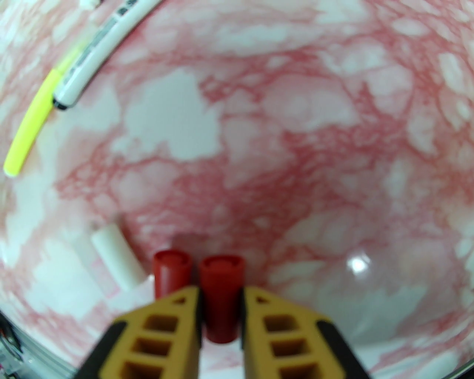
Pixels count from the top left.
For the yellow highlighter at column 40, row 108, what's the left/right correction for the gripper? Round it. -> left by 12 centimeters
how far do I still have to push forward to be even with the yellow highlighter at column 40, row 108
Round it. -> 7 centimeters
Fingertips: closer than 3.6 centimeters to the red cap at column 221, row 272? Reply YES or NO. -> YES
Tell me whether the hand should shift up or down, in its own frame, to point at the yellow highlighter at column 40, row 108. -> up
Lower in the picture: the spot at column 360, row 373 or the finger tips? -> the spot at column 360, row 373
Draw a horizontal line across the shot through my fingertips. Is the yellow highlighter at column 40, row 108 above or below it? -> above
